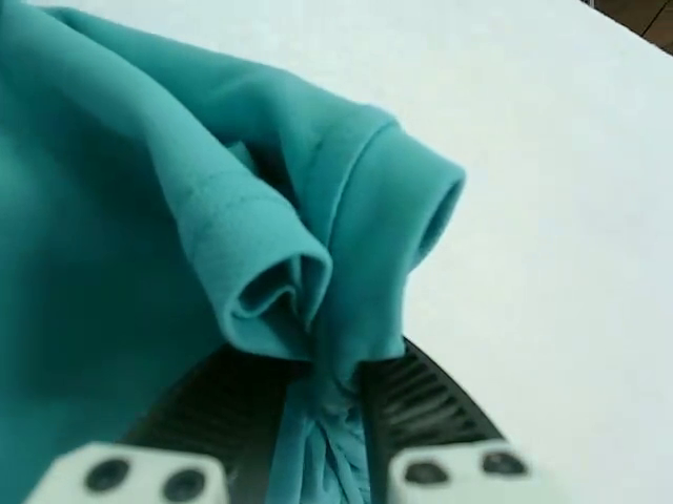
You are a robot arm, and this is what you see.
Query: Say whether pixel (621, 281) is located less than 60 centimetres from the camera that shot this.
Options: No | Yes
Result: Yes
